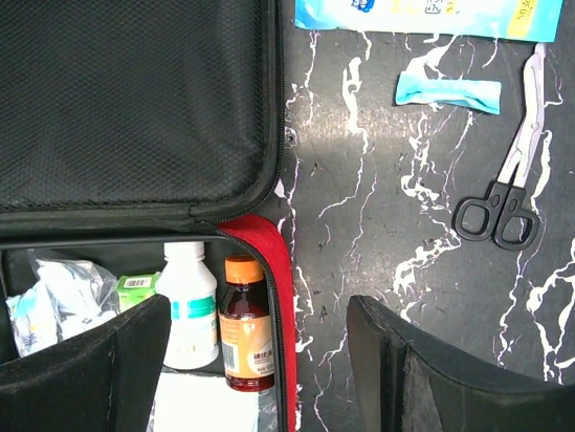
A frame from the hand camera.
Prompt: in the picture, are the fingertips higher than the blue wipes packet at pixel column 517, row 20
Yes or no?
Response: No.

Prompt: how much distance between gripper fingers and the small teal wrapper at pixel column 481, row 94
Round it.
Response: About 24 cm.

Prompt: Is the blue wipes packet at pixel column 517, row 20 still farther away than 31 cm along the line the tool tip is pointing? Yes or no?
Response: No.

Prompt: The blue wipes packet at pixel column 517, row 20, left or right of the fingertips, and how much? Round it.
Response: Right 17 cm.

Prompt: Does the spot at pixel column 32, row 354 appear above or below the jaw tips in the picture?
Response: Below.

